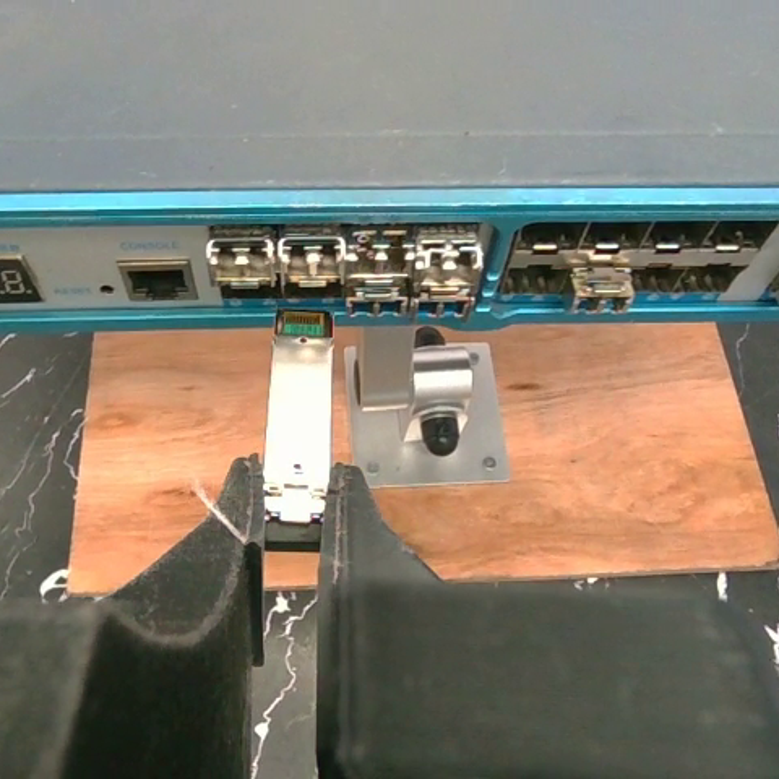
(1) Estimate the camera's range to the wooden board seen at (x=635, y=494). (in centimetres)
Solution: 44.8 centimetres
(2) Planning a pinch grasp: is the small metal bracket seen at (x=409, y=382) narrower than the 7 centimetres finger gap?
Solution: No
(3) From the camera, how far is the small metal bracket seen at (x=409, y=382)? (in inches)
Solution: 15.5 inches
